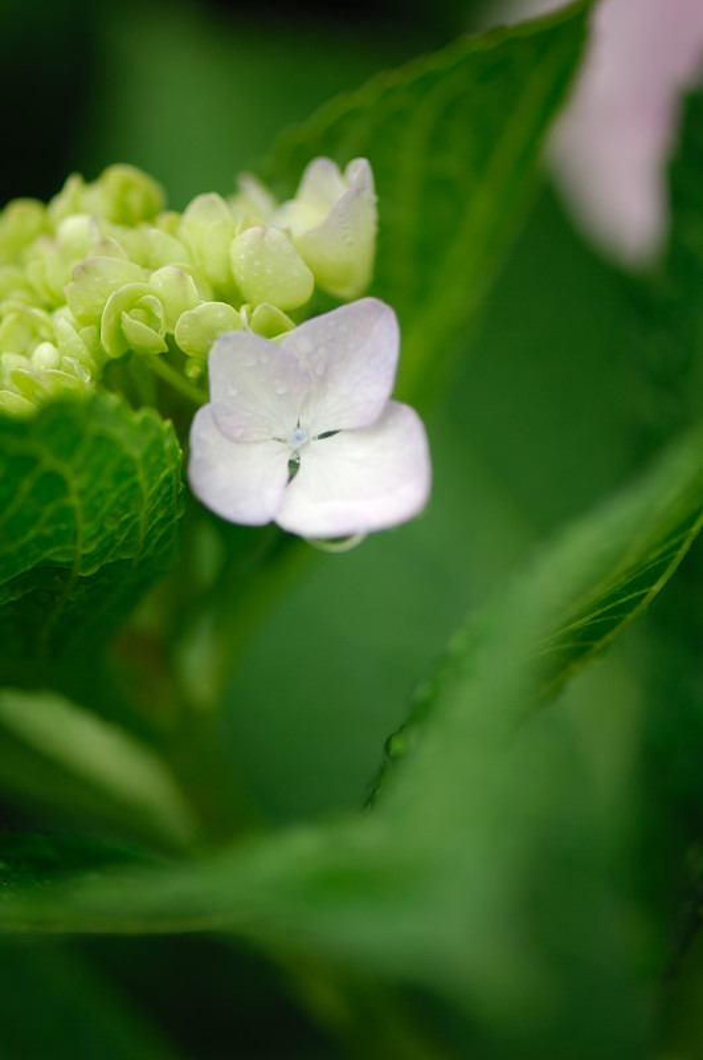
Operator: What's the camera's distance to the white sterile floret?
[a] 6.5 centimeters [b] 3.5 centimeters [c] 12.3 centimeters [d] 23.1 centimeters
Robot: d
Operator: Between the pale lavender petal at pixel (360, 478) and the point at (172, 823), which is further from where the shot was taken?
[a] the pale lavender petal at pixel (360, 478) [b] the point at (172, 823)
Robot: b
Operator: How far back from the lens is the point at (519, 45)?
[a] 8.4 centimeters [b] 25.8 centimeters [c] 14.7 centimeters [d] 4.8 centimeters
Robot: b
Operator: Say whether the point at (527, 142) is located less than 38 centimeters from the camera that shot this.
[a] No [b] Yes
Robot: b
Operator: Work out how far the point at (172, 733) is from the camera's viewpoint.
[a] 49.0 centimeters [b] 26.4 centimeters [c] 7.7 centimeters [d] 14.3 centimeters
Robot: b
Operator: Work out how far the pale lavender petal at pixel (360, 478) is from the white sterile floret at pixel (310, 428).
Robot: 1.3 centimeters.
